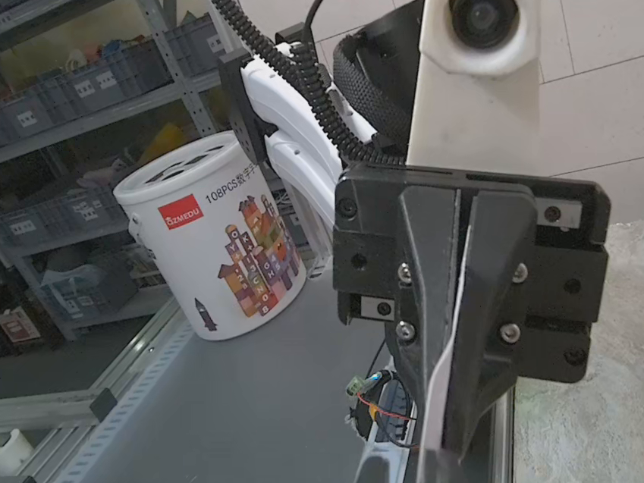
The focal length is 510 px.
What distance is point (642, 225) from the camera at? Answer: 21.9in.
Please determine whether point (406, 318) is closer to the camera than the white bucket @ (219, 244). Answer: Yep.
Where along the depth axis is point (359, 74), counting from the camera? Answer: 10.0in.
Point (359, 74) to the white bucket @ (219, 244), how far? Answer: 18.4in.
